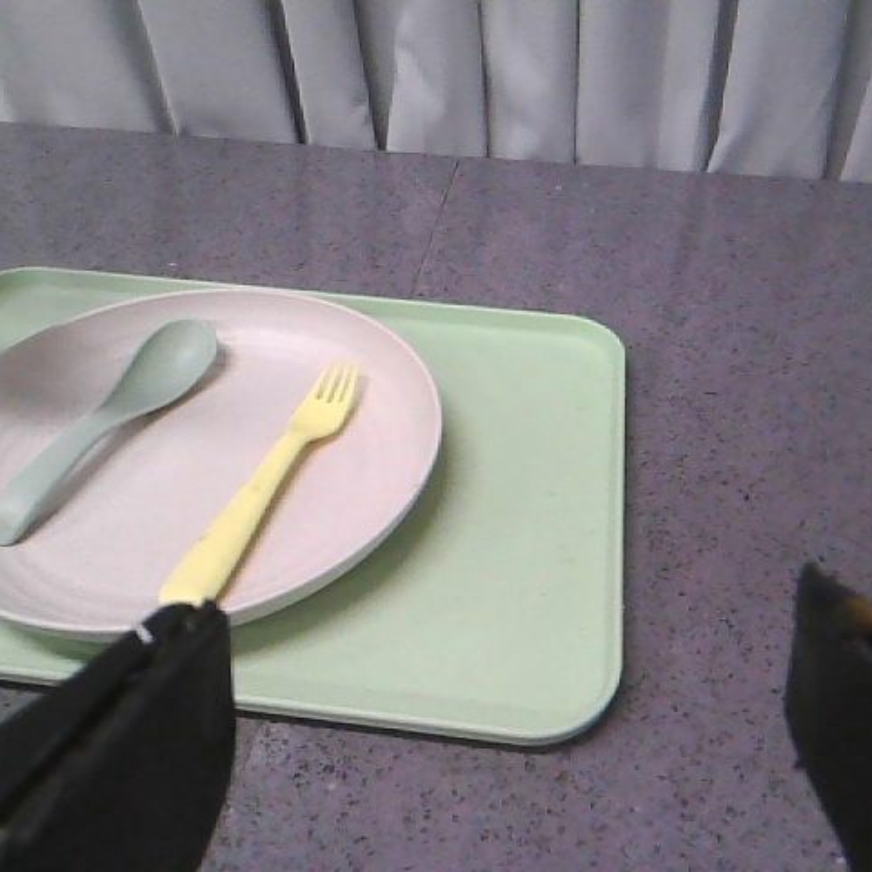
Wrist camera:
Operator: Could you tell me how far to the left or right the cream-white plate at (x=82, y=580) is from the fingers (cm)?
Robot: left by 16.9
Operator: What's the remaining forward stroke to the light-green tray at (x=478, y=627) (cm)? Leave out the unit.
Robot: 20.3
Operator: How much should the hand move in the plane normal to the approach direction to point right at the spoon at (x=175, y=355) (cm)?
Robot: left by 16.5; down by 6.1
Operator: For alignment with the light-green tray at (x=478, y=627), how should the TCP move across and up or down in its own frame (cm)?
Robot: left by 0.8; down by 13.1
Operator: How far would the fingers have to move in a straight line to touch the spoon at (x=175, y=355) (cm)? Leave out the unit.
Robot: 38.4
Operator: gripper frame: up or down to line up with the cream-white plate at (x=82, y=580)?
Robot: down
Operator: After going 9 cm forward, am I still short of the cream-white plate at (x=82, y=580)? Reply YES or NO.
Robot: YES
